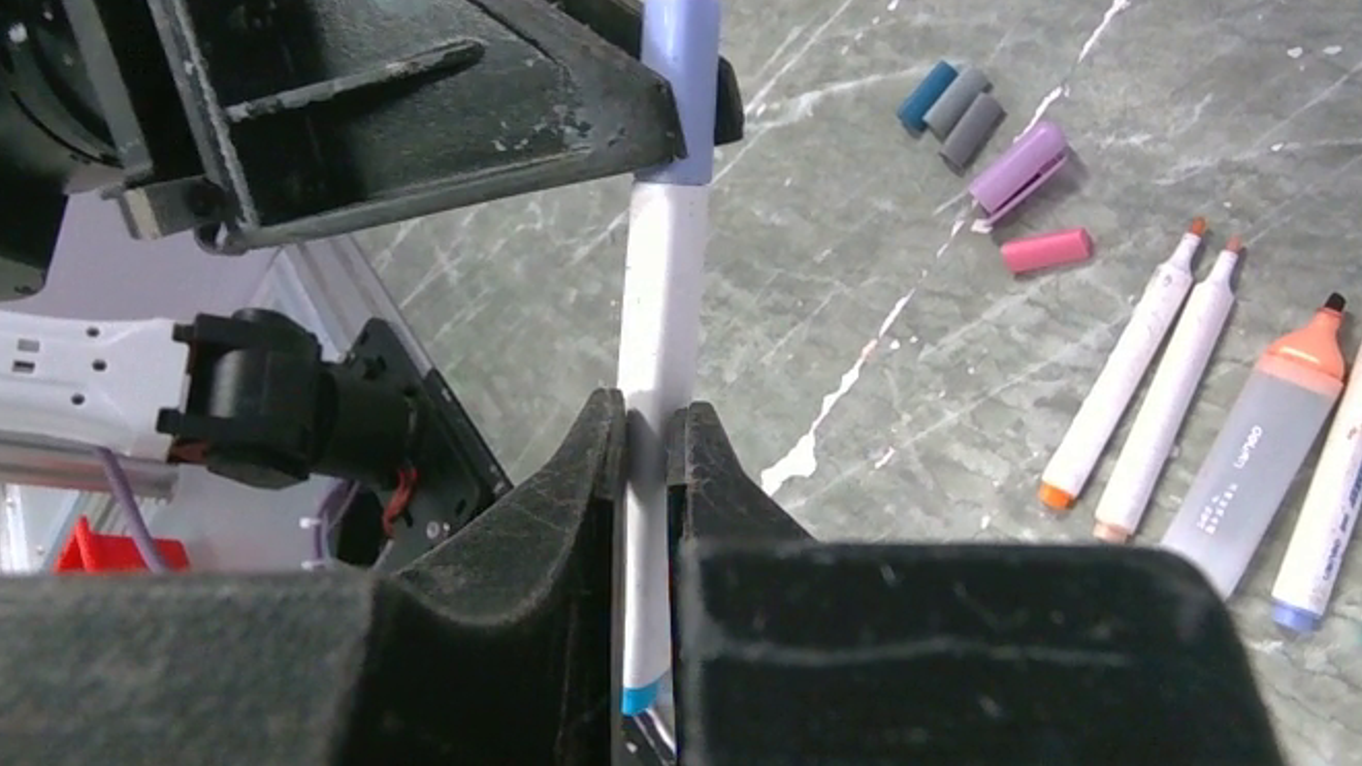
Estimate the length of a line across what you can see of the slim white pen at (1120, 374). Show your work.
Physical size ≈ 11.1 cm
Opposite edges: (1050, 504), (1204, 221)
Apparent size = √((1204 - 1050)² + (504 - 221)²) = 322 px
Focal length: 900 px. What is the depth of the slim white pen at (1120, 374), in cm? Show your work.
Distance from the camera = focal length × physical size / apparent size = 900 × 11.1 / 322 = 31.0 cm
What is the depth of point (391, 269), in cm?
65.6
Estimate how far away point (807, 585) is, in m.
0.034
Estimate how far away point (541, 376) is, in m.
0.516
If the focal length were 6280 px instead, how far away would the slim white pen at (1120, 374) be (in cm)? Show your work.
Distance from the camera = focal length × physical size / apparent size = 6280 × 11.1 / 322 = 216.5 cm
